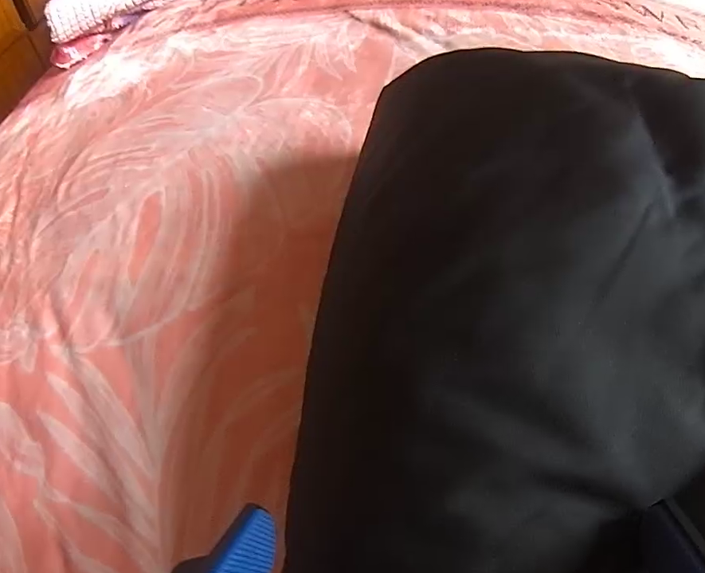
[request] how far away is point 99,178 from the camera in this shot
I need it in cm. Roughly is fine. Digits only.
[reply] 33
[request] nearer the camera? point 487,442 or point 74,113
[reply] point 487,442
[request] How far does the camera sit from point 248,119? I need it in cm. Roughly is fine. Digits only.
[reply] 33
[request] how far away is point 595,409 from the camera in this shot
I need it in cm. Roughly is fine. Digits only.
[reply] 10
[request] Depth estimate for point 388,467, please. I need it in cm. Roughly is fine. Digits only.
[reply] 11
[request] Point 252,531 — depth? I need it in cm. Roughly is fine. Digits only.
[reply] 10
